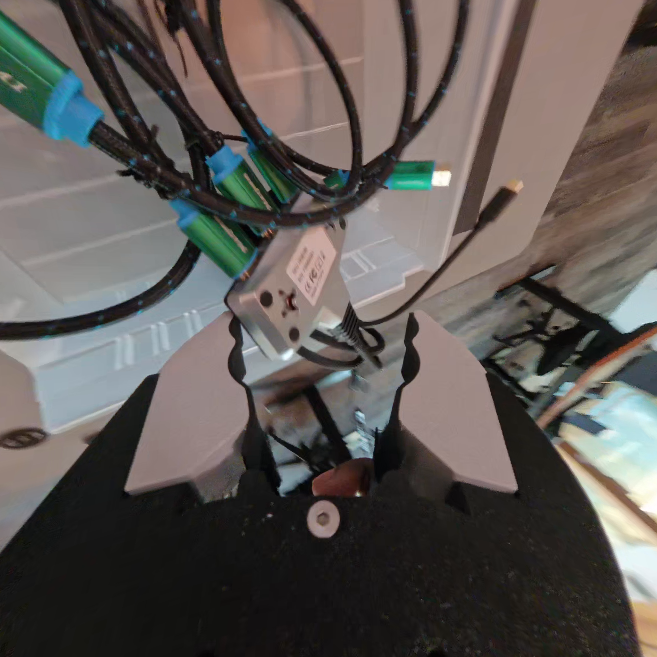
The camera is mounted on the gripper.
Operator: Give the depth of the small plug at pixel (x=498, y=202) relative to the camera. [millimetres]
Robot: 168 mm
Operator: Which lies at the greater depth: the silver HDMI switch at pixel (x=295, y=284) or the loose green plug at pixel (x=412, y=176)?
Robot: the loose green plug
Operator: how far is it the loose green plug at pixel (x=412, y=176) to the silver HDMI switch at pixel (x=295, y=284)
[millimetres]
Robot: 111 mm
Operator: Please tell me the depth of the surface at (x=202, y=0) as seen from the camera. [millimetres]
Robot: 145 mm
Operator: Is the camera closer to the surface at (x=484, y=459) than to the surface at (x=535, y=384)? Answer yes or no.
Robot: yes
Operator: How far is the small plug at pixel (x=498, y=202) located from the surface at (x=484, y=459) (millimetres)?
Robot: 164 mm
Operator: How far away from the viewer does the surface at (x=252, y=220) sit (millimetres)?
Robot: 98 mm
